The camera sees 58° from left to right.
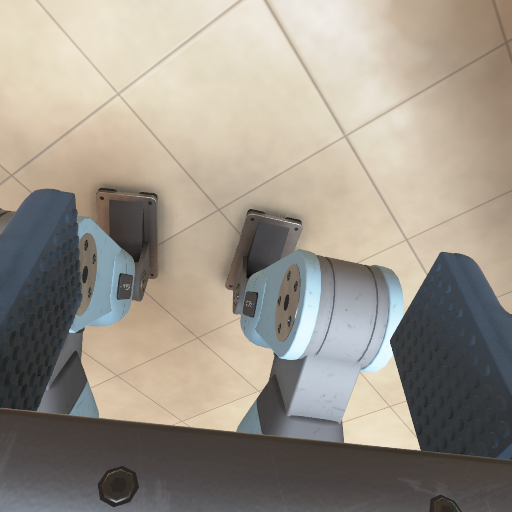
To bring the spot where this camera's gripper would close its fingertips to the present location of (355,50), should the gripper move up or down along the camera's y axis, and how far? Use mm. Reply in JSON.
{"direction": "up", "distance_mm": 354}

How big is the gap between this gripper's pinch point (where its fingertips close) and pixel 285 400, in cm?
46.2

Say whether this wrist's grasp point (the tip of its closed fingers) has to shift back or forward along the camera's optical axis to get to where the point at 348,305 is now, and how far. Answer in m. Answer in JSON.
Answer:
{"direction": "forward", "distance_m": 0.370}

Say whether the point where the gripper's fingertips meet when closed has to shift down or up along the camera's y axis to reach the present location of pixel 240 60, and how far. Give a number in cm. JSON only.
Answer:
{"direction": "up", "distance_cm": 34.1}

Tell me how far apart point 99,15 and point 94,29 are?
0.025m

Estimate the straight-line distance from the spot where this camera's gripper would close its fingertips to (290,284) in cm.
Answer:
42.1

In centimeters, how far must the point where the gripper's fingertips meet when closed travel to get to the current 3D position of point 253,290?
61.2

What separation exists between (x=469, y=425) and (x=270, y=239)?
0.905 metres

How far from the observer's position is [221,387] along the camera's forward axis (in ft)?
4.610

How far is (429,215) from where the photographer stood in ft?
3.297

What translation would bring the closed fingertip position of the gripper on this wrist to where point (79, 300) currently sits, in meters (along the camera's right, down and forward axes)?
(-0.049, 0.007, 0.000)

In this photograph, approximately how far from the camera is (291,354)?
0.515 meters

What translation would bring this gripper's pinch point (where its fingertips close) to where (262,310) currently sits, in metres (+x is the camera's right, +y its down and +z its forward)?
(0.010, 0.073, 0.542)

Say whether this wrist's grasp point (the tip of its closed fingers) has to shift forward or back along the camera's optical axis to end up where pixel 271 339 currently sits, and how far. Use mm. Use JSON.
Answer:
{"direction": "forward", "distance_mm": 459}

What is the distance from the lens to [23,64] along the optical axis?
31.62 inches

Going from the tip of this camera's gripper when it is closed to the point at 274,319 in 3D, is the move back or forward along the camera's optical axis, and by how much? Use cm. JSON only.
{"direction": "forward", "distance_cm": 46.4}

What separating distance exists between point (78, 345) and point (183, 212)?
1.366 feet

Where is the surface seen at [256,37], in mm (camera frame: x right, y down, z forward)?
(1, -364, 776)

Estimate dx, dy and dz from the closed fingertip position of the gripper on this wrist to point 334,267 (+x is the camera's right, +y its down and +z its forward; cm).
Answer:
(8.9, 0.7, 39.3)

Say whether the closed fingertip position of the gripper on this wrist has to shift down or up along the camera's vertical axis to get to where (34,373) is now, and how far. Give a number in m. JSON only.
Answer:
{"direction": "down", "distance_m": 0.020}
